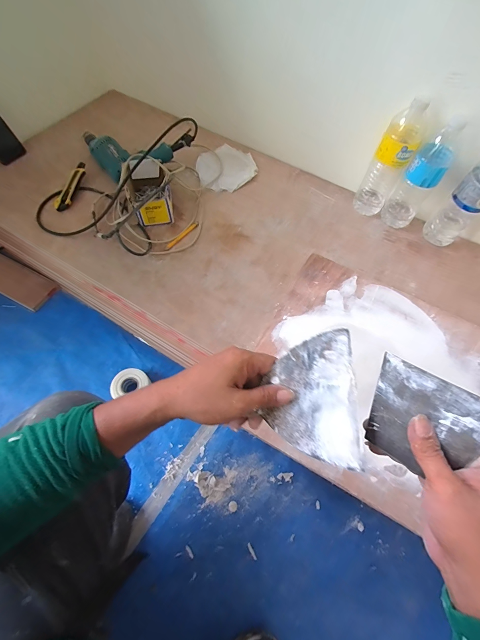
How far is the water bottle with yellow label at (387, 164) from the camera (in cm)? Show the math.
Edge pixels: (427, 99), (358, 212)
Real size parallel to the image plane ≈ 30.8 cm
Apparent size = √((427 − 358)² + (212 − 99)²) = 132 px
Focal length ≈ 290 px
Distance = focal length × real size / apparent size = 290 × 30.8 / 132 = 67.7 cm
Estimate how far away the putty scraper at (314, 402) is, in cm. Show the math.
Edge pixels: (342, 327), (342, 468)
Real size parallel to the image plane ≈ 15.0 cm
Apparent size = 468 − 327 = 141 px
Distance = focal length × real size / apparent size = 290 × 15.0 / 141 = 30.9 cm
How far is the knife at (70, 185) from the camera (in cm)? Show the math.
Edge pixels: (85, 163), (57, 211)
Real size parallel to the image plane ≈ 14.0 cm
Apparent size = √((85 − 57)² + (211 − 163)²) = 56 px
Distance = focal length × real size / apparent size = 290 × 14.0 / 56 = 72.5 cm
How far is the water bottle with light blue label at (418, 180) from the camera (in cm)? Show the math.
Edge pixels: (460, 117), (390, 227)
Real size parallel to the image plane ≈ 29.5 cm
Apparent size = √((460 − 390)² + (227 − 117)²) = 130 px
Distance = focal length × real size / apparent size = 290 × 29.5 / 130 = 65.8 cm
